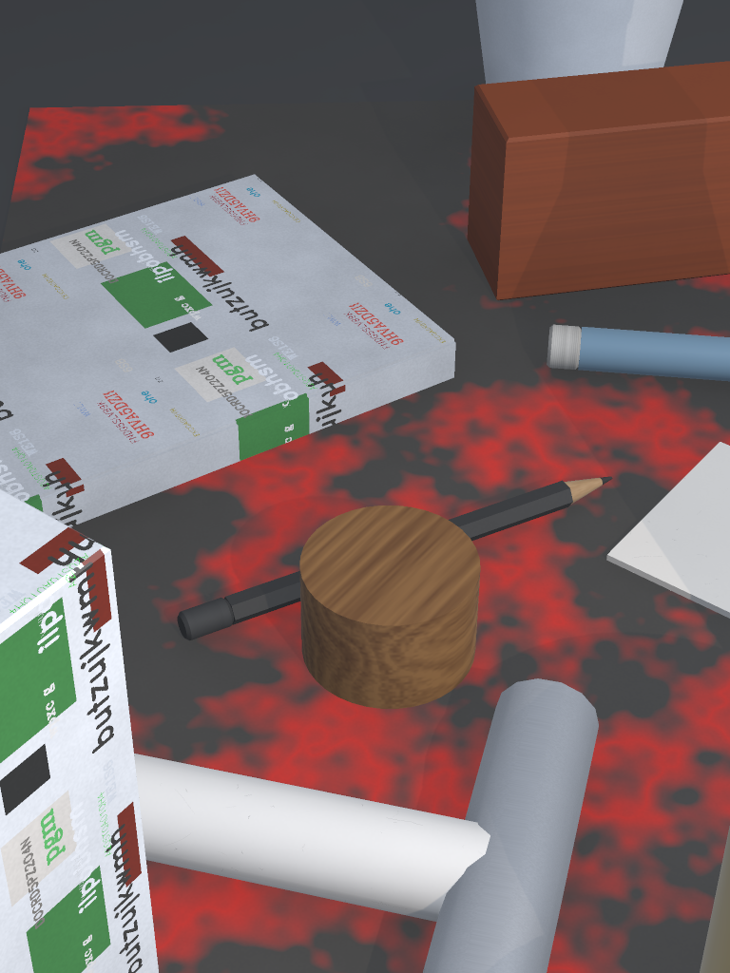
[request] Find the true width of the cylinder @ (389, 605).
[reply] About 0.047m
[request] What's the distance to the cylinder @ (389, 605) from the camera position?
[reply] About 0.468m
